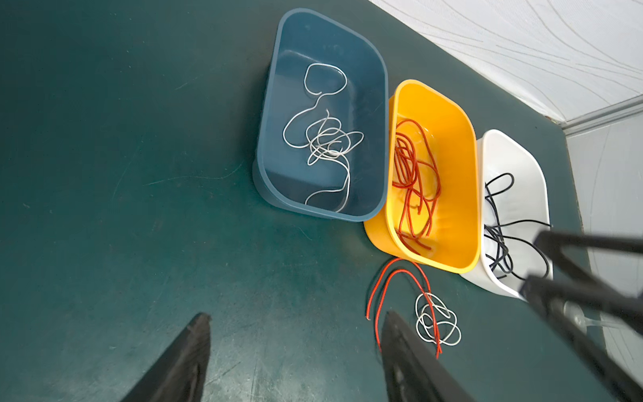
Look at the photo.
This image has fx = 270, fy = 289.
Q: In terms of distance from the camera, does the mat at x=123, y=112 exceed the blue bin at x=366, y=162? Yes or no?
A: no
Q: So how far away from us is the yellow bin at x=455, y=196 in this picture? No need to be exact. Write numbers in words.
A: four hundred forty-one millimetres
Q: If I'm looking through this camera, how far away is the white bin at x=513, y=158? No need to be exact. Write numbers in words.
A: five hundred seven millimetres
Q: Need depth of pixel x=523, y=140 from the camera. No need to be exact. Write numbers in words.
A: six hundred thirty-nine millimetres
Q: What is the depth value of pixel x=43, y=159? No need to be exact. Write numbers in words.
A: two hundred twenty millimetres
